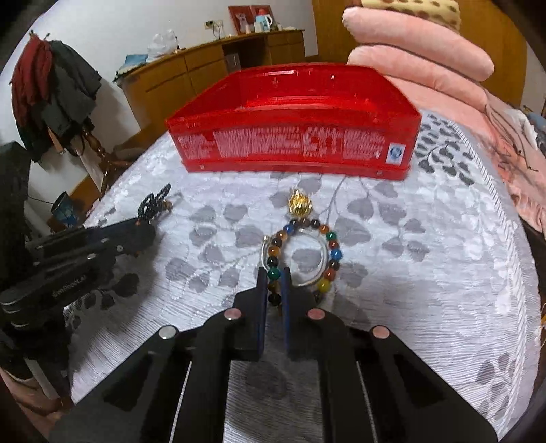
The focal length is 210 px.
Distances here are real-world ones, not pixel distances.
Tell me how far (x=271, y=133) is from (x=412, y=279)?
158mm

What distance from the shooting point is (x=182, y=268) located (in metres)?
0.15

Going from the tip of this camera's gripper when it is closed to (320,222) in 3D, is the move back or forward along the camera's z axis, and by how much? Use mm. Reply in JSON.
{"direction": "forward", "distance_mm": 28}

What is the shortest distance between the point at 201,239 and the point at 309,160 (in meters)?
0.12

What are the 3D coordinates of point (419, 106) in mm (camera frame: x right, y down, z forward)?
(459, -369, 465)

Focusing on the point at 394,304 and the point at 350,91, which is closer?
the point at 394,304

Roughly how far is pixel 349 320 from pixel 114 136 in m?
2.01

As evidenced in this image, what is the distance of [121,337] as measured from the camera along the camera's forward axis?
11.4cm

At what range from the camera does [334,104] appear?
30.1 cm

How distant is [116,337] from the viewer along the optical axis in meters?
0.11

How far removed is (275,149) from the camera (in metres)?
0.18

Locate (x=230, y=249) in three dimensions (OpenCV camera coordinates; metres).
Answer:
(-0.033, 0.020, 0.155)

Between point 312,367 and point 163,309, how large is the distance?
0.11 metres

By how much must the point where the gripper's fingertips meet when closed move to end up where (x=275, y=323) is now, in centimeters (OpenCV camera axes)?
(0.0, 2.4, -1.3)

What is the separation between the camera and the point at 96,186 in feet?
3.79

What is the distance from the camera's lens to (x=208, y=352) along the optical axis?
5.4 cm

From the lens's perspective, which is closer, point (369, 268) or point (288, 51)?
point (369, 268)

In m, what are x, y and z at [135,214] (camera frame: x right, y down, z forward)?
(-0.155, -0.011, 0.198)

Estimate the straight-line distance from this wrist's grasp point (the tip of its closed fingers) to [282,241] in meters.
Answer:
0.03

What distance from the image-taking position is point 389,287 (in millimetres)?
117

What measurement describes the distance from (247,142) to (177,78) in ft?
5.05

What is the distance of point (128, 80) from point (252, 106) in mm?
1495

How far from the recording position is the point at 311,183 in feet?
0.61

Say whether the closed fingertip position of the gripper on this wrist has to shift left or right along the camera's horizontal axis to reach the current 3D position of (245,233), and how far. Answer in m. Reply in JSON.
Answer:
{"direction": "left", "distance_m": 0.023}

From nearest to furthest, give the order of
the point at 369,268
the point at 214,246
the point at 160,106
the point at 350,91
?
the point at 369,268 → the point at 214,246 → the point at 350,91 → the point at 160,106

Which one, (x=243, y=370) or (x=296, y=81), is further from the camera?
(x=296, y=81)

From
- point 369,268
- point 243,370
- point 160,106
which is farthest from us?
point 160,106
